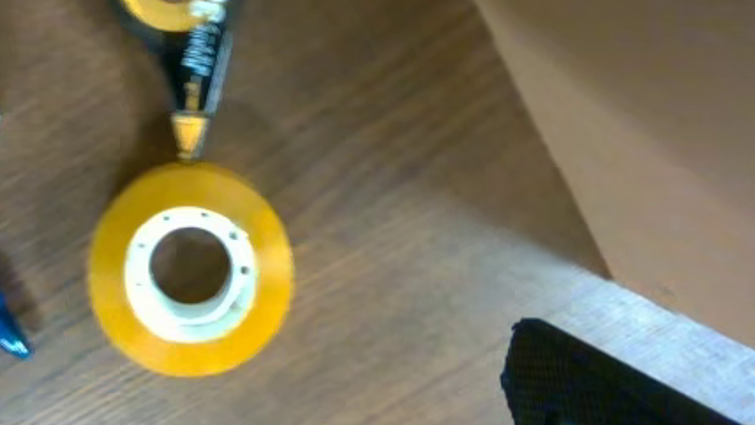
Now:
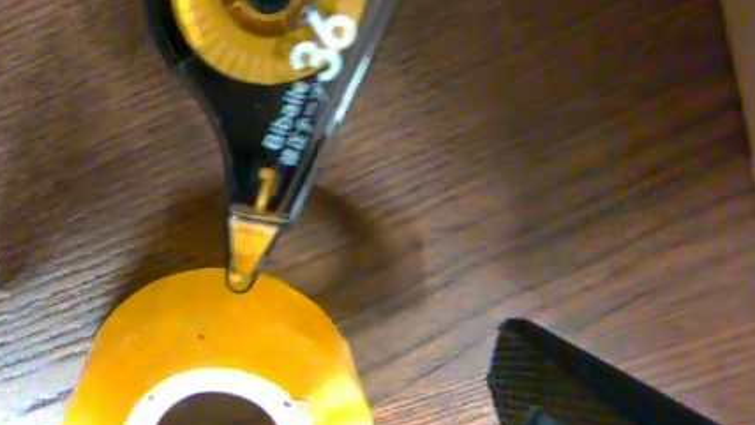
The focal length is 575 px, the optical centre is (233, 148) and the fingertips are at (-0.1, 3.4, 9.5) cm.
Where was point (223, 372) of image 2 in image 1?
[186, 210]
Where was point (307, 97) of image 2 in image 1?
[207, 33]
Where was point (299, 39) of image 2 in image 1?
[195, 0]
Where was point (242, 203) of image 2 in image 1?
[180, 109]
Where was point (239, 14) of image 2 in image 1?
out of view
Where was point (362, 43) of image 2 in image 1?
out of view
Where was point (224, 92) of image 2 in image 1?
[157, 39]
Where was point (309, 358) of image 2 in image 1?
[242, 198]
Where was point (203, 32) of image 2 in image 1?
[140, 6]
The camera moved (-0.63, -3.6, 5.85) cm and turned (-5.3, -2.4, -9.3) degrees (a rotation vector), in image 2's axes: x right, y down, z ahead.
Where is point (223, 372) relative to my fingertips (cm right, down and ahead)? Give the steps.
In image 1: (186, 210)
Lens distortion: small
With the camera's turn undone = (186, 210) rotated by (5.3, 2.4, 9.3) degrees = (205, 150)
Shift in y = 150 - 372 = -222 px
Pixels from centre = 150 - 148 = 2 px
Depth = (focal length * move down - pixels from centre * move ahead) / shift = (575 * (-3.6) - 2 * 5.85) / (-222) = (-2070 - 11.7) / (-222) = -2081.7 / (-222) = 9.4 cm
Right of the camera = (x - centre x) * depth / focal length = (223 - 233) * 9.4 / 575 = -0.2 cm
Down from the camera = (y - centre y) * depth / focal length = (372 - 148) * 9.4 / 575 = 3.7 cm
Offset = (right, down, depth) - fingertips = (-0.2, 3.7, 9.4) - (-0.1, 3.4, 9.5) = (-0.1, 0.3, -0.1) cm
Between the fingers? yes
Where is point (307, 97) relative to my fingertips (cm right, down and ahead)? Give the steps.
In image 1: (207, 33)
Lens distortion: small
With the camera's turn undone = (207, 33) rotated by (5.3, 2.4, 9.3) degrees = (254, -24)
Shift in y = -24 - 97 = -121 px
Pixels from centre = -24 - 148 = -172 px
Depth = (focal length * move down - pixels from centre * move ahead) / shift = (575 * (-3.6) - (-172) * 5.85) / (-121) = (-2070 - (-1006.2)) / (-121) = -1063.8 / (-121) = 8.8 cm
Right of the camera = (x - centre x) * depth / focal length = (307 - 233) * 8.8 / 575 = 1.1 cm
Down from the camera = (y - centre y) * depth / focal length = (97 - 148) * 8.8 / 575 = -0.8 cm
Offset = (right, down, depth) - fingertips = (1.1, -0.8, 8.8) - (-0.1, 3.4, 9.5) = (1.2, -4.2, -0.7) cm
Between the fingers? no
